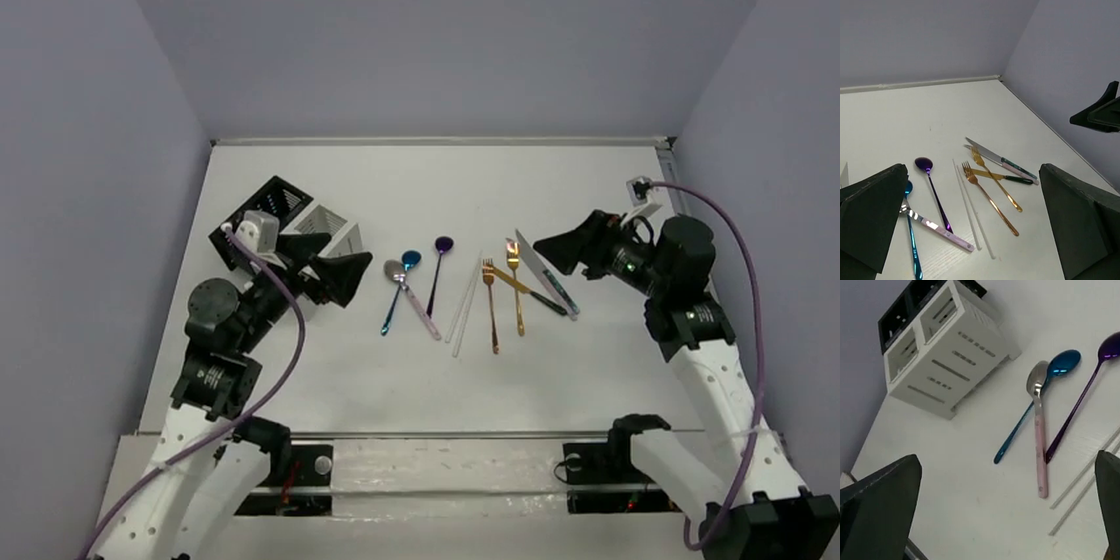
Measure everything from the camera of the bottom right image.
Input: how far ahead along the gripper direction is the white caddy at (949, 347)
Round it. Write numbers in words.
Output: thirty-three centimetres
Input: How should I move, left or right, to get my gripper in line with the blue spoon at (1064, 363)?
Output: right
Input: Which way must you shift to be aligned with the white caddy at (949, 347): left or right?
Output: left
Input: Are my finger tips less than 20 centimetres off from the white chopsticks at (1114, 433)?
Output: no
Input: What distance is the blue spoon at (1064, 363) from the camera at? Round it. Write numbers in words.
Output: forty-nine centimetres
